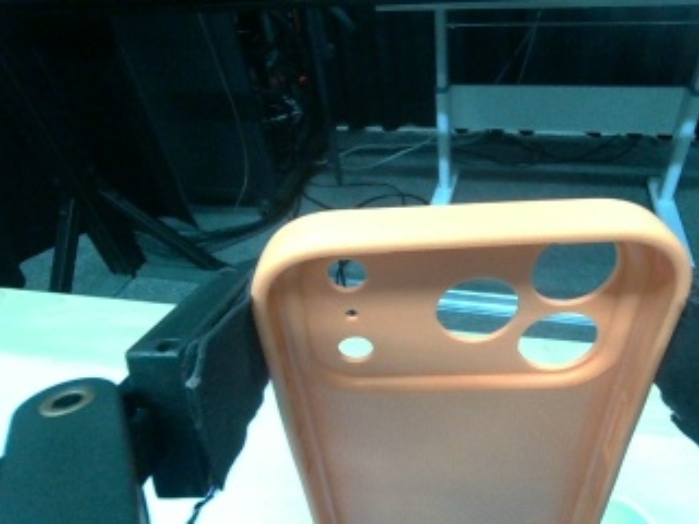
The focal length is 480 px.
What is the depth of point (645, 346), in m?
0.085
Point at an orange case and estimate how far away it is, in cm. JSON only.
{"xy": [444, 433], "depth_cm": 10.0}
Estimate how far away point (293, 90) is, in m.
1.795
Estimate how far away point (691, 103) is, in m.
1.342
